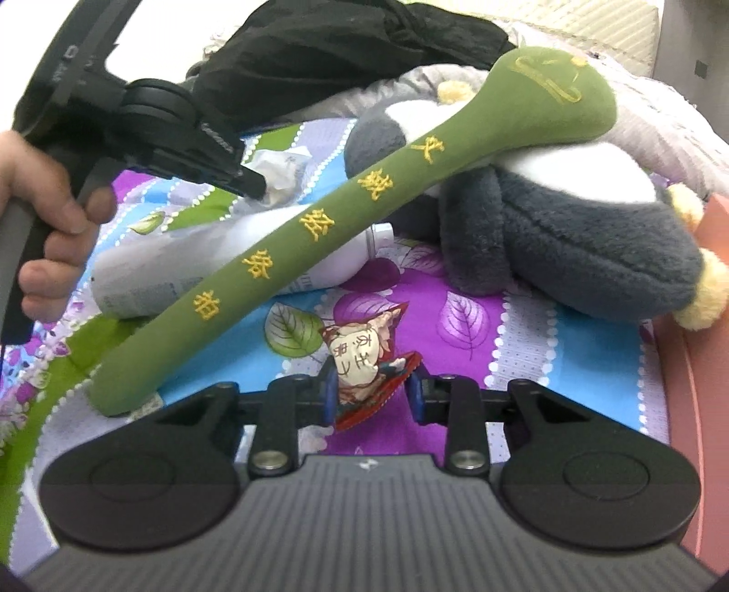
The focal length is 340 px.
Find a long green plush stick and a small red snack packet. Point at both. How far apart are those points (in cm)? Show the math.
Long green plush stick: pixel (540, 95), depth ≈ 17.6 cm
Small red snack packet: pixel (370, 370), depth ≈ 14.0 cm
Difference across the image ≈ 19.5 cm
Depth difference = 17.6 − 14.0 = 3.6 cm
Distance = √(difference across the image² + depth difference²) = √(19.5² + 3.6²) = 19.8 cm
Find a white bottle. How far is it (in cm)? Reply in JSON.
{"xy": [137, 278], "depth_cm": 20.1}
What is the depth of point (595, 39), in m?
1.035
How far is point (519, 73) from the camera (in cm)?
18.5
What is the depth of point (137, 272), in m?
0.201
